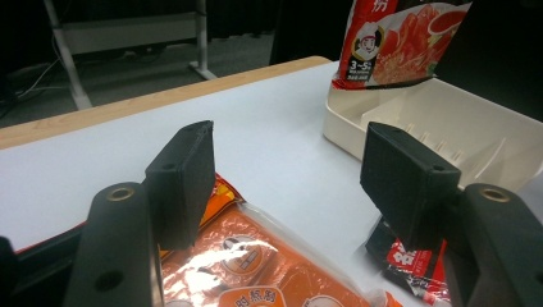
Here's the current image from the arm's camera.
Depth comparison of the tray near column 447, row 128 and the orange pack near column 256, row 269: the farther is the tray.
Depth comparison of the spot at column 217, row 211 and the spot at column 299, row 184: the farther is the spot at column 299, row 184.
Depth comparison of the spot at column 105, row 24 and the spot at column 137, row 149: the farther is the spot at column 105, row 24.
